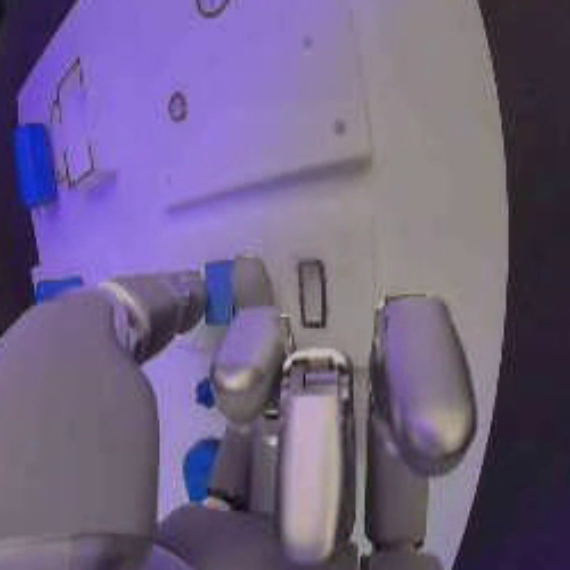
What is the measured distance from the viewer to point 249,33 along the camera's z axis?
0.400 feet

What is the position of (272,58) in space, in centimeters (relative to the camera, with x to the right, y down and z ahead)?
(-0.1, -7.7, 12.0)

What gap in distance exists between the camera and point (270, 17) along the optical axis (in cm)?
11.7

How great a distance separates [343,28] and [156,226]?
13.2cm

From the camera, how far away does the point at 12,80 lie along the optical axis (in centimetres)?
25.6

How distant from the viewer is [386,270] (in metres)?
0.12

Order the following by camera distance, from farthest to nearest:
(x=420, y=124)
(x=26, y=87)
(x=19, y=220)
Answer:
(x=19, y=220), (x=26, y=87), (x=420, y=124)

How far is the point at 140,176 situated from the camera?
172mm

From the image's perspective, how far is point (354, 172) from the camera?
12.2cm

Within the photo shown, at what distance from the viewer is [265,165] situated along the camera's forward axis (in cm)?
13.0

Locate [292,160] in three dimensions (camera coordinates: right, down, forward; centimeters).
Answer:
(0.5, -4.1, 12.5)

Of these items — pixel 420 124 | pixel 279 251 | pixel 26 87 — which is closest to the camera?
pixel 420 124

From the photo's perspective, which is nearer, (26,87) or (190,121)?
(190,121)

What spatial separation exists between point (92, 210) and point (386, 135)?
0.673 ft

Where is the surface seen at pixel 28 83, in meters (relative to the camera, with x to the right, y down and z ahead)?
(-0.258, -0.190, 0.228)

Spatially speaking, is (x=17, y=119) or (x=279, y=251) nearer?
(x=279, y=251)

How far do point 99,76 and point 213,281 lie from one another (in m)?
0.14

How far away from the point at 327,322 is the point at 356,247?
28 mm

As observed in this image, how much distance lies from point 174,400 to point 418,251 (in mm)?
169

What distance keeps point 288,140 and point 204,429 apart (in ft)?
0.50

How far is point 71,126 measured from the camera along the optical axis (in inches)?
6.75

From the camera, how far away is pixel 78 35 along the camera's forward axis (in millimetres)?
180

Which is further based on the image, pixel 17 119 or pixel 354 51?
pixel 17 119
